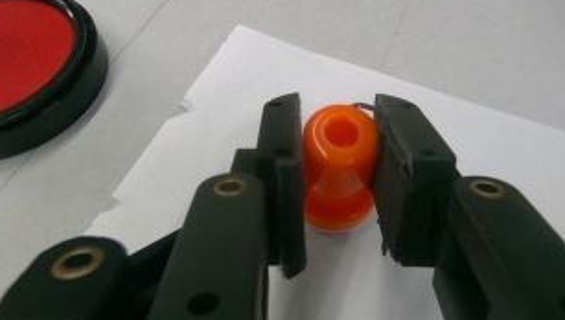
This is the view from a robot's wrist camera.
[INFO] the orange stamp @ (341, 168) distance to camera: 9.2 centimetres
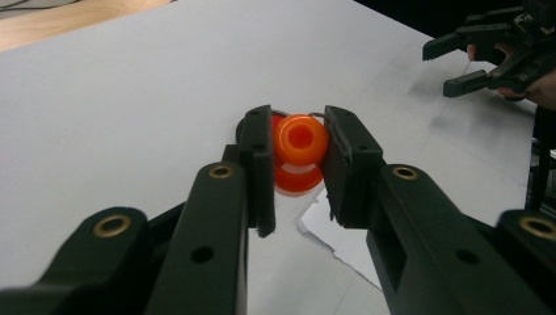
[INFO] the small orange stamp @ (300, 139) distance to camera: 10.5 centimetres
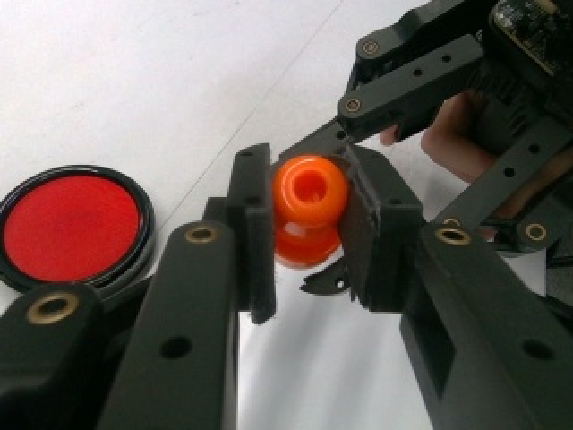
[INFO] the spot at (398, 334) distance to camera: 18.7 centimetres
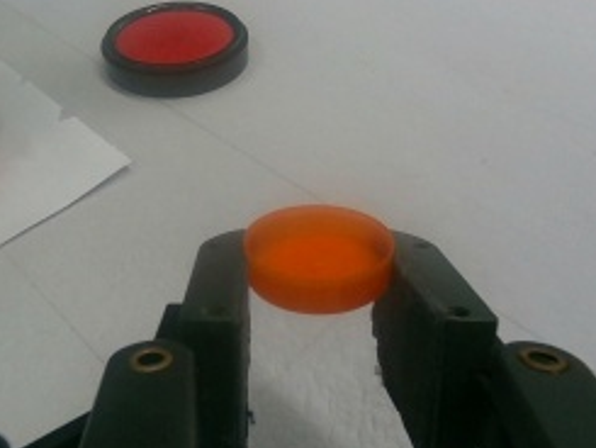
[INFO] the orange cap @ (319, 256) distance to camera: 8.6 centimetres
